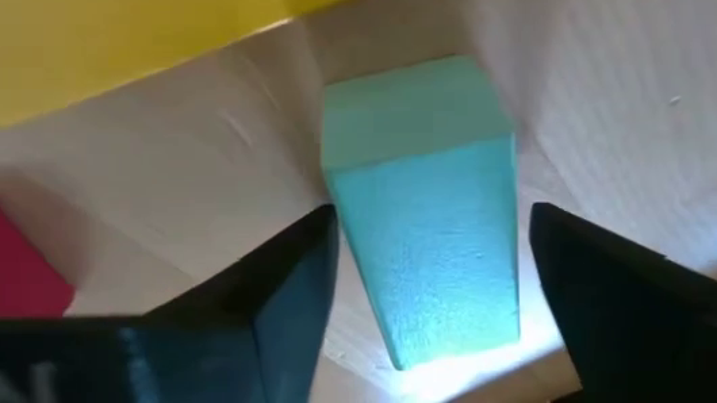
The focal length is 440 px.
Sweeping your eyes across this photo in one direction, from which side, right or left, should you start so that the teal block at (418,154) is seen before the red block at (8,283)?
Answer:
Right.
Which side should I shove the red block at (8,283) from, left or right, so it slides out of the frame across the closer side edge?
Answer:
Right.
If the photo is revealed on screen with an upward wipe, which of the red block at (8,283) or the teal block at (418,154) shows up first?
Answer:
The red block.
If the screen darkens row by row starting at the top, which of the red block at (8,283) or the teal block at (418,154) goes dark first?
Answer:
The teal block.
